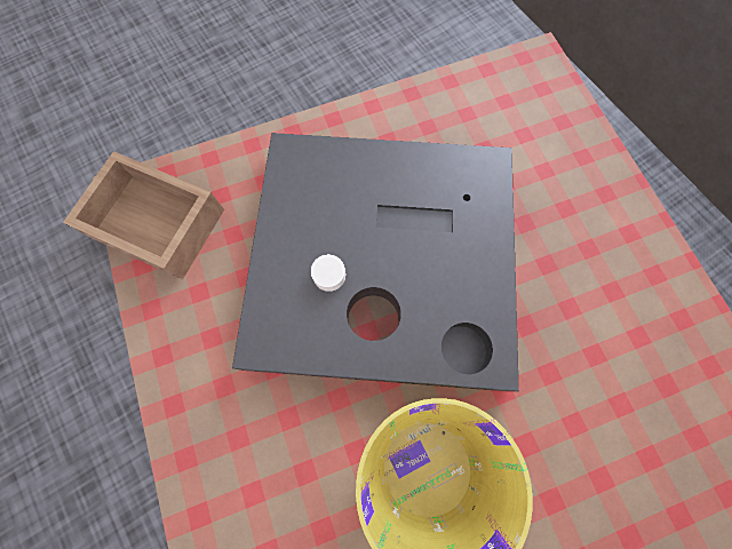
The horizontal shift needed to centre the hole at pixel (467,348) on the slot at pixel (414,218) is 9.9 cm.
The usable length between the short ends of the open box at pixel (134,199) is 7.3 cm.
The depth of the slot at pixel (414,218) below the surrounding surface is 0.3 cm.
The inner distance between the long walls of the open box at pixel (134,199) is 5.2 cm.
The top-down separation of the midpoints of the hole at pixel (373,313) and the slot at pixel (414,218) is 7.6 cm.
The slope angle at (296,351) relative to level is 0°.
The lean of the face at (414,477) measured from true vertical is 90°.
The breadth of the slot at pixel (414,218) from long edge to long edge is 1.8 cm.
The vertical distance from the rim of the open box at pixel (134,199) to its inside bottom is 2.3 cm.
